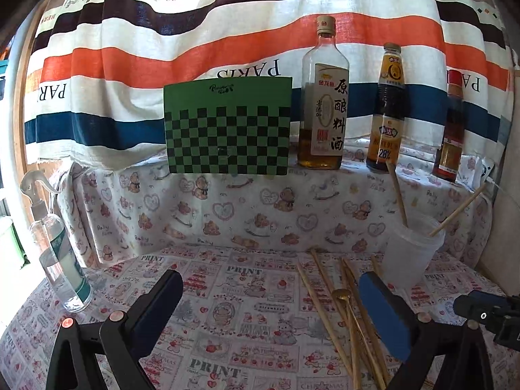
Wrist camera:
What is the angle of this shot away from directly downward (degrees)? 69°
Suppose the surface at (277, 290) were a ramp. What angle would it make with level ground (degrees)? 0°
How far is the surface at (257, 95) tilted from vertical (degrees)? 4°
